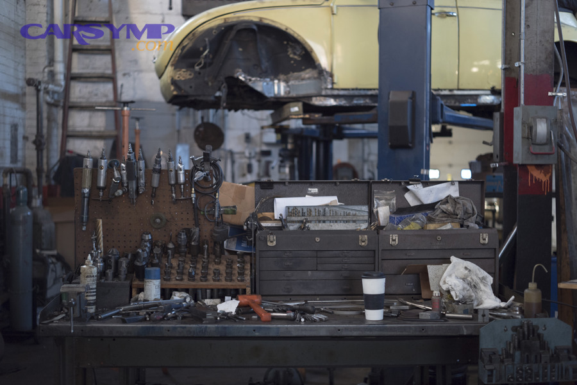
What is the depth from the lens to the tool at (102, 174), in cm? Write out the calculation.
Edge pixels: (102, 148), (100, 200)
True size parallel to the image plane ≈ 22.6 cm
Apparent size = √((102 − 100)² + (200 − 148)²) = 52 px
Focal length ≈ 800 px
Depth = focal length × true size ÷ apparent size = 800 × 22.6 ÷ 52 = 347.7 cm
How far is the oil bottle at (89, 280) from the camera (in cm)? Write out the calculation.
Edge pixels: (89, 254), (87, 312)
True size parallel to the image plane ≈ 22.6 cm
Apparent size = √((89 − 87)² + (312 − 254)²) = 58 px
Depth = focal length × true size ÷ apparent size = 800 × 22.6 ÷ 58 = 311.7 cm
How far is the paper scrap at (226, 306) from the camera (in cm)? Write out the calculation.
Edge pixels: (216, 305), (238, 305)
True size parallel to the image plane ≈ 8.2 cm
Apparent size = 238 − 216 = 22 px
Depth = focal length × true size ÷ apparent size = 800 × 8.2 ÷ 22 = 298.2 cm
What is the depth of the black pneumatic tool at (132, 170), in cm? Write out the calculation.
Edge pixels: (130, 144), (132, 204)
True size parallel to the image plane ≈ 26.2 cm
Apparent size = √((132 − 130)² + (204 − 144)²) = 60 px
Depth = focal length × true size ÷ apparent size = 800 × 26.2 ÷ 60 = 349.3 cm
